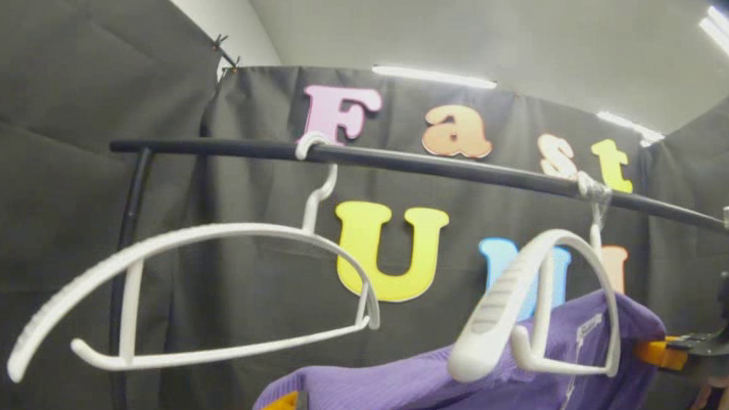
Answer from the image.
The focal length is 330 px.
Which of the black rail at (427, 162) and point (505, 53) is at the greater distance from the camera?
Point (505, 53)
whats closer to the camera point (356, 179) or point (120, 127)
Point (120, 127)
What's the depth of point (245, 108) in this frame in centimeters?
108.4 cm
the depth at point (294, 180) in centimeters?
100.8 cm
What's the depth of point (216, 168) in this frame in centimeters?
94.5 cm
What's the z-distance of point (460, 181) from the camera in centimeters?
102.8 cm
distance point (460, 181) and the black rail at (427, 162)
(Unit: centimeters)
79.8 cm
